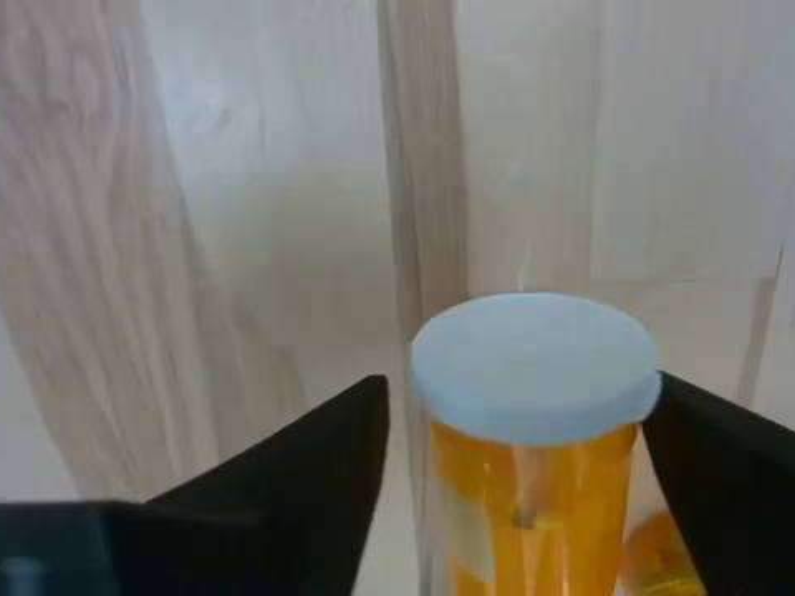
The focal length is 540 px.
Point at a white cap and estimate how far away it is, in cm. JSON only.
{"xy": [535, 363], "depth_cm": 8.5}
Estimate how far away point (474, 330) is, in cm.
9.3
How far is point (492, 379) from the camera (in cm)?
8.2
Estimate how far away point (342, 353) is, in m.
0.124
